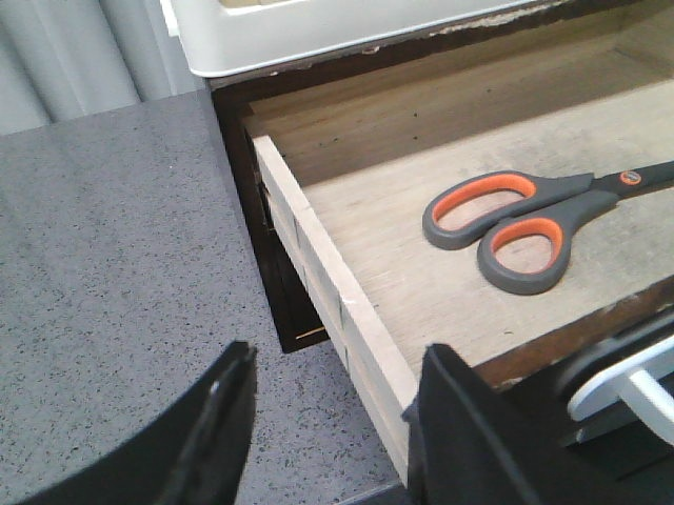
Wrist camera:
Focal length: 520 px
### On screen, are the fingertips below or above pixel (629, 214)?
below

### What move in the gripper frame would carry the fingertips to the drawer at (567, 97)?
right: 16.8cm / up: 3.1cm / forward: 28.4cm

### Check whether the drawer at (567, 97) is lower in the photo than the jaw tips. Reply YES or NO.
NO

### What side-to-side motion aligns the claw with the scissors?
right: 11.9cm

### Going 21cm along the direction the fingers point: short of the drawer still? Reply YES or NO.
YES

